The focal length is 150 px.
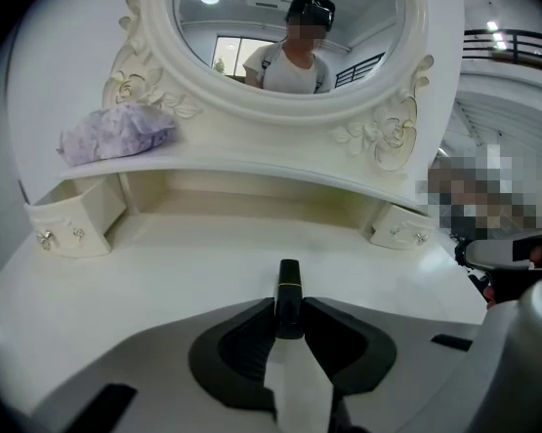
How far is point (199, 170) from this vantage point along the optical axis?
6.22 inches

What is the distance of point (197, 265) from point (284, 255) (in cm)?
10.0

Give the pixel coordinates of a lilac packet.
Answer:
[121, 134]

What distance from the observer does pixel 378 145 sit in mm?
245

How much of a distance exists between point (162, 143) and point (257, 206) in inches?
7.33

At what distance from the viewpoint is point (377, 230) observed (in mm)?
204

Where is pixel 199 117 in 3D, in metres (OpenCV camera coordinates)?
(-0.122, -0.168, 0.218)

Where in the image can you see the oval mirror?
(296,48)

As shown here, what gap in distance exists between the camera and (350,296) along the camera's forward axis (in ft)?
0.43

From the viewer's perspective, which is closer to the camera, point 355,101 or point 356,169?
point 355,101

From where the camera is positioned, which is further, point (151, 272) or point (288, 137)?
point (288, 137)

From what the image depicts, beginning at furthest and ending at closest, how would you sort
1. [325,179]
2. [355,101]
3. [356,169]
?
[356,169]
[355,101]
[325,179]

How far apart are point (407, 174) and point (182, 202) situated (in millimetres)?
504

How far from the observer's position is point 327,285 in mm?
144

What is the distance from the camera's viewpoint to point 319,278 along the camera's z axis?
15.1 cm

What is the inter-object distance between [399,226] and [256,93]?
1.010ft

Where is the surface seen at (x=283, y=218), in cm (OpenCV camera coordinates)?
(2.1, 0.4, 24.3)

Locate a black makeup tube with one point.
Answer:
(288, 280)

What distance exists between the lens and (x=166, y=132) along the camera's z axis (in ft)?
0.63

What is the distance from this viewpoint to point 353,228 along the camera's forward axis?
245 mm
